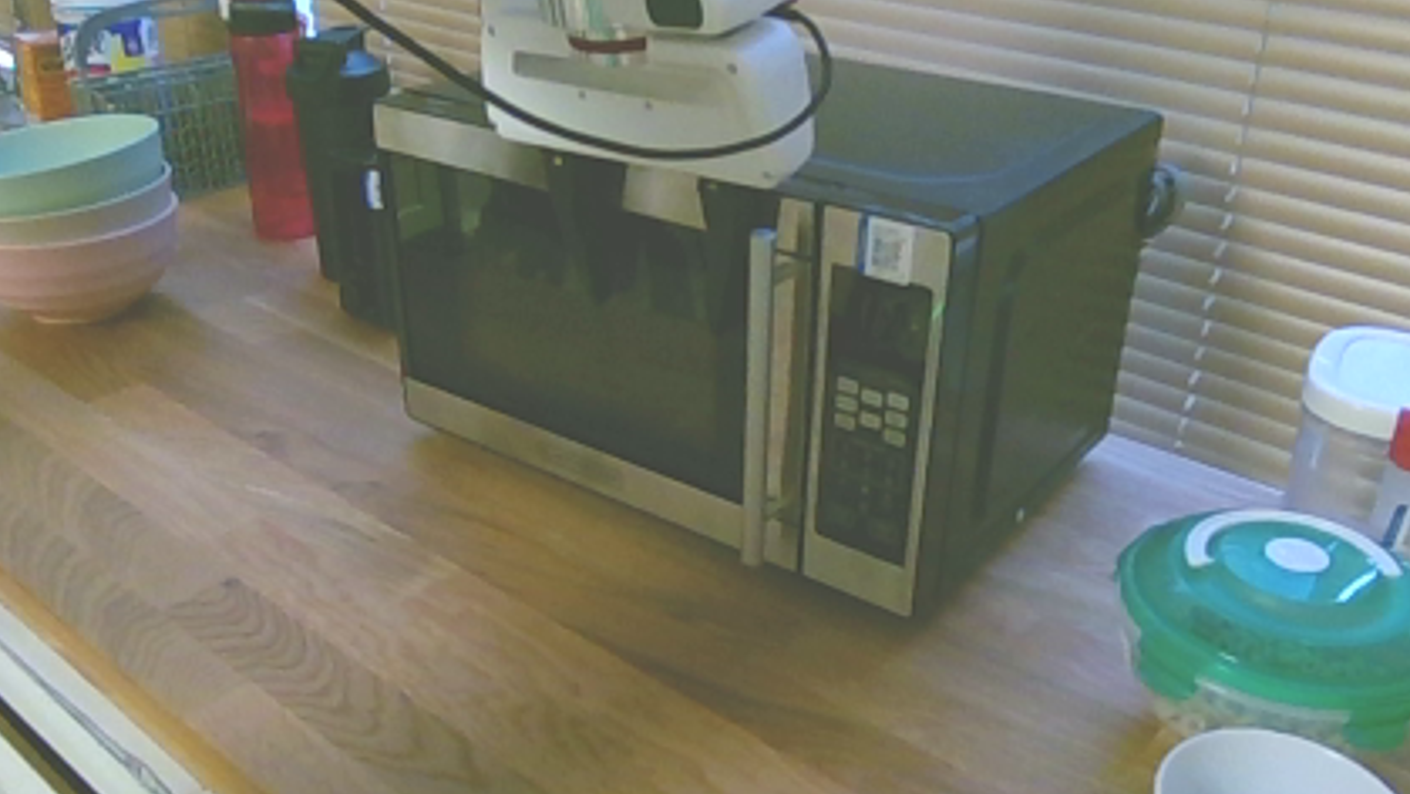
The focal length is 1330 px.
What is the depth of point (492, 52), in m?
0.729
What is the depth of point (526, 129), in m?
0.745
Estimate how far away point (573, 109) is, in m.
0.714
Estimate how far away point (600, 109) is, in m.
0.702
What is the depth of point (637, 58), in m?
0.672
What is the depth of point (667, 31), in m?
0.636
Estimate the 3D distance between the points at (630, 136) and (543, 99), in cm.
6.1
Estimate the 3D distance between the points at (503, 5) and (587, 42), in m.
0.073
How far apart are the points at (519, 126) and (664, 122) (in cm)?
10.7
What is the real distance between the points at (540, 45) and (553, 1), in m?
0.059
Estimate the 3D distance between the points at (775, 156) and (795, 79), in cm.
3.8
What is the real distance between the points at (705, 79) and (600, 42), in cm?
5.6
